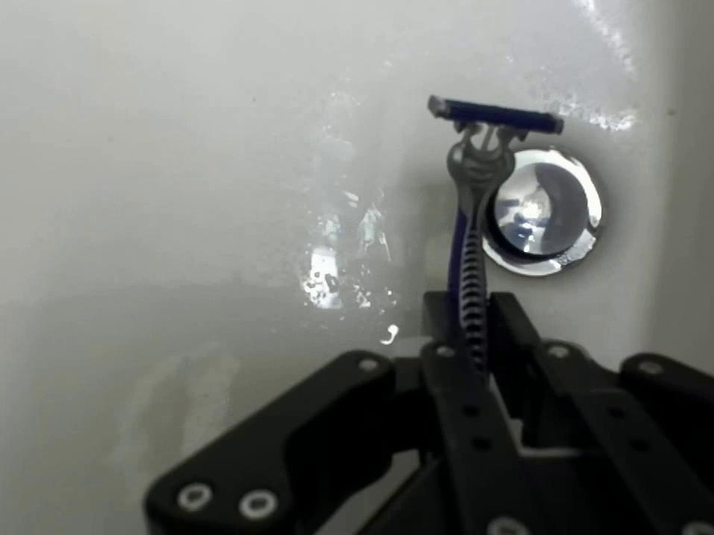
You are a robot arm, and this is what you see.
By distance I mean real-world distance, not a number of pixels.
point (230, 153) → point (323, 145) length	1.4 in
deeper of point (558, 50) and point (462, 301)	Point (558, 50)
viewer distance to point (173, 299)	8.1 in
